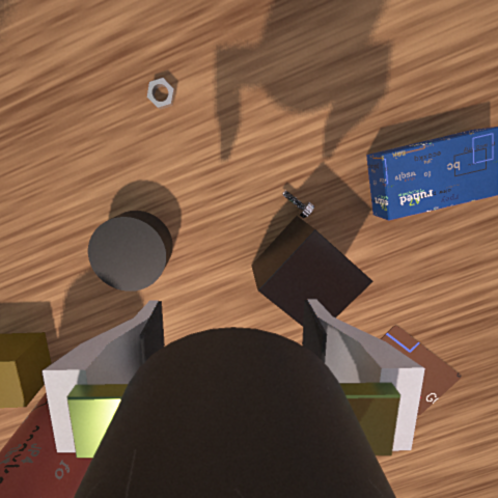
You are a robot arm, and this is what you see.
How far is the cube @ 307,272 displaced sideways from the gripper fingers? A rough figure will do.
right: 5 cm
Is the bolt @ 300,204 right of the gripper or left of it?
right
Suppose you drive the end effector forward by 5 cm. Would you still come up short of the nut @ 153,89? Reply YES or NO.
YES
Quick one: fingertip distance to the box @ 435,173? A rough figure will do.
approximately 17 cm
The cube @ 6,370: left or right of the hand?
left
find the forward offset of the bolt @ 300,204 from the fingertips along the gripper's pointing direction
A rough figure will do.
approximately 10 cm
